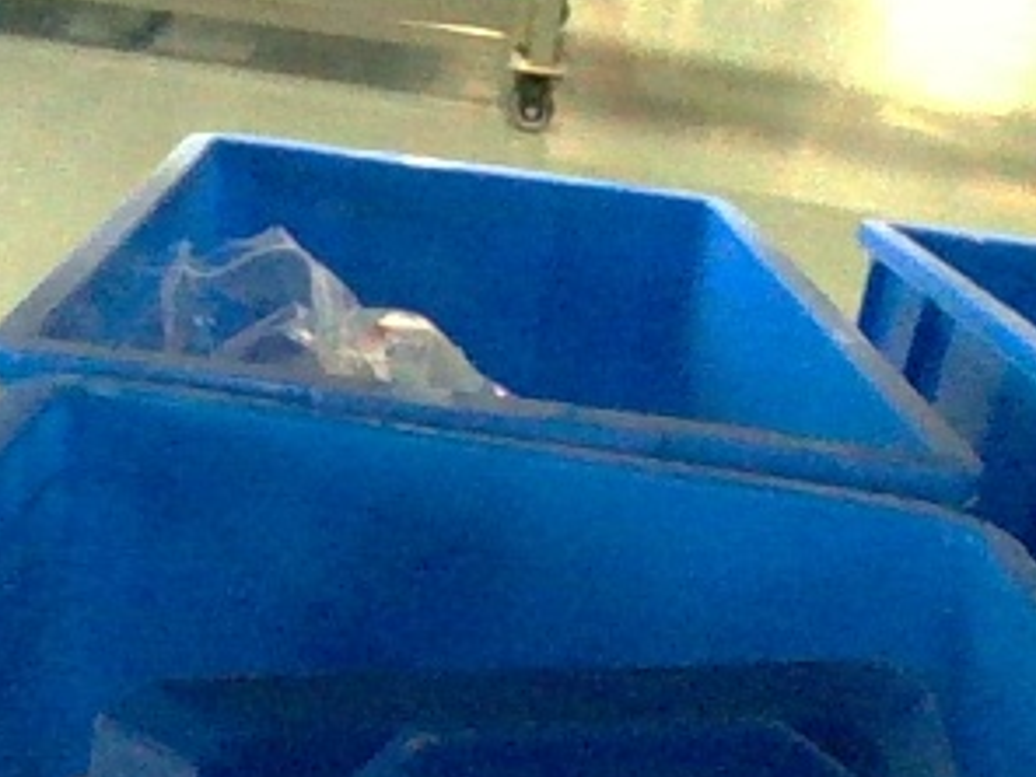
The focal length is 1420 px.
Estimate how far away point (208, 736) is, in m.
0.07
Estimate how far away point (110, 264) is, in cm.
61.2
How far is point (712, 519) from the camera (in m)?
0.47
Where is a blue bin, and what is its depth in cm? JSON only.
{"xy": [698, 341], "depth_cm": 85.3}
